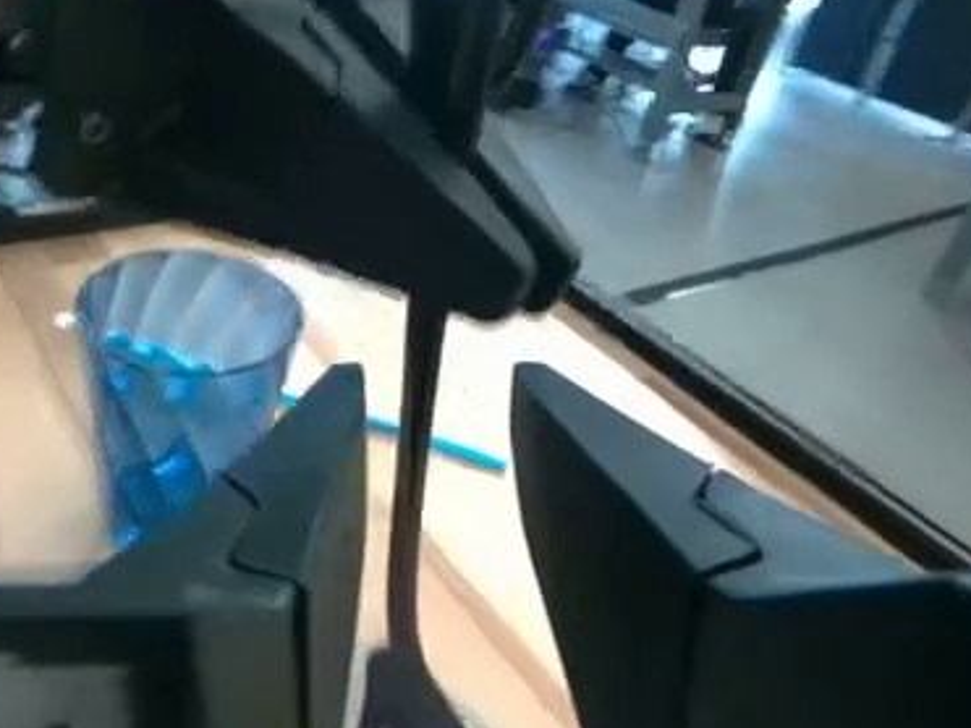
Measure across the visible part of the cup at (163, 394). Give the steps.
Actual span ≈ 7.3 cm
Edges: (93, 405), (282, 376)
Span in the image = √((282 − 93)² + (405 − 376)²) = 191 px
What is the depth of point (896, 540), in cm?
45.2
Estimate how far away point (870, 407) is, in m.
2.151
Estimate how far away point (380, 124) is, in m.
0.114
